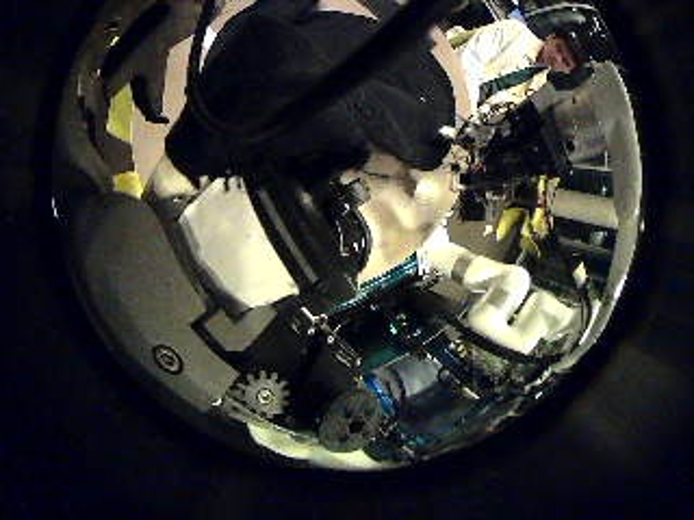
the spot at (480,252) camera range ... 1752 mm
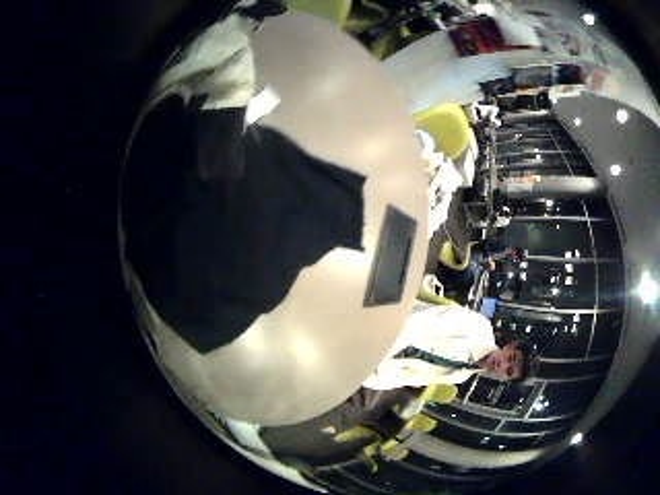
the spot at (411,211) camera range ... 421 mm
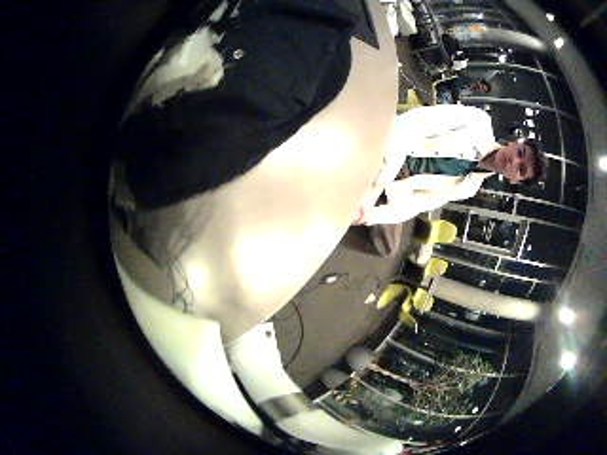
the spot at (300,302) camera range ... 978 mm
